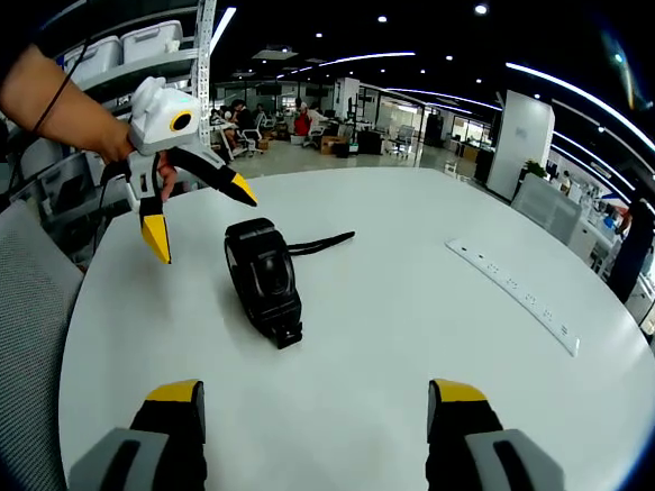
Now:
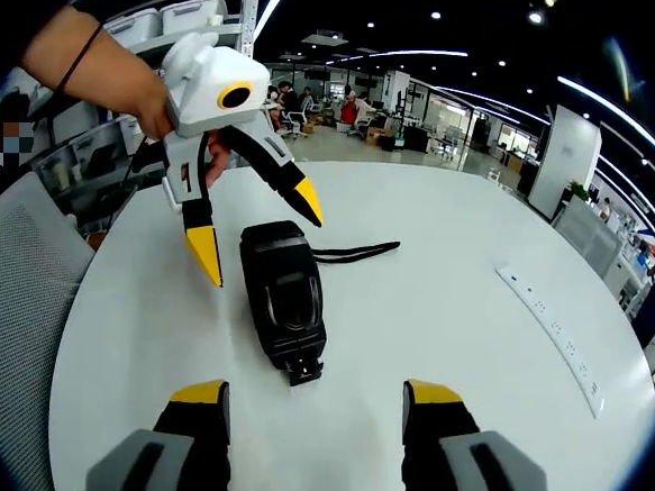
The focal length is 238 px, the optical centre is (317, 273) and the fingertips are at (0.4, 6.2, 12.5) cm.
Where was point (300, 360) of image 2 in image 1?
[283, 326]
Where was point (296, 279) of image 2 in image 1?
[272, 253]
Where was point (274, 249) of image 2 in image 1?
[254, 236]
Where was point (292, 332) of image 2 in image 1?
[274, 297]
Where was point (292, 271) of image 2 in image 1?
[269, 249]
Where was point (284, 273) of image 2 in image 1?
[263, 251]
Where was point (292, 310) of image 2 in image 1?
[272, 276]
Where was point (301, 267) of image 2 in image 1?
[275, 247]
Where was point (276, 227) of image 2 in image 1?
[253, 222]
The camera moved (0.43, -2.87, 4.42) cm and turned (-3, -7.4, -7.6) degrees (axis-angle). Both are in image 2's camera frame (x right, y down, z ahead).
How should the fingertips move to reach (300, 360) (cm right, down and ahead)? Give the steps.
Match in image 1: (283, 326)
Lens distortion: too large to triangulate
Depth ≈ 15.3 cm
Right of the camera ≈ -1.1 cm
Down from the camera ≈ 5.9 cm
Offset = (right, down, depth) − fingertips = (-1.1, 5.9, 15.3) − (0.4, 6.2, 12.5) = (-1.5, -0.3, 2.8) cm
Between the fingers? no
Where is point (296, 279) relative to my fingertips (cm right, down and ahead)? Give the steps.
Match in image 1: (272, 253)
Lens distortion: small
With the camera's turn undone = (272, 253) rotated by (3, 7.4, 7.6) degrees = (307, 237)
Parallax in y = 237 − 279 = -42 px
Pixels from centre = 237 − 273 = -36 px
Depth = (focal length × move down − pixels from centre × move ahead) ÷ parallax = (238 × (-2.87) − (-36) × 4.42) ÷ (-42) = (-683.06 − (-159.12)) ÷ (-42) = -523.94 ÷ (-42) = 12.5 cm
Right of the camera = (x − centre x) × depth ÷ focal length = (296 − 317) × 12.5 ÷ 238 = -1.1 cm
Down from the camera = (y − centre y) × depth ÷ focal length = (279 − 273) × 12.5 ÷ 238 = 0.3 cm
Offset = (right, down, depth) − fingertips = (-1.1, 0.3, 12.5) − (0.4, 6.2, 12.5) = (-1.5, -5.9, 0.0) cm
Between the fingers? no
